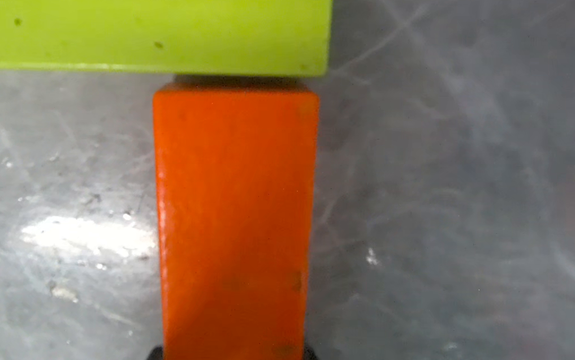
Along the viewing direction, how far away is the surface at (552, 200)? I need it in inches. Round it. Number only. 4
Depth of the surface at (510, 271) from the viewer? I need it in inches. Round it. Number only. 4
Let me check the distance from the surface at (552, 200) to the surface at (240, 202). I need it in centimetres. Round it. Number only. 7
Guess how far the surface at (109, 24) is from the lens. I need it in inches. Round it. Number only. 2
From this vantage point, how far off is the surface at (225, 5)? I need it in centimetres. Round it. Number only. 6
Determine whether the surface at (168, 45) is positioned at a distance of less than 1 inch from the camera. no
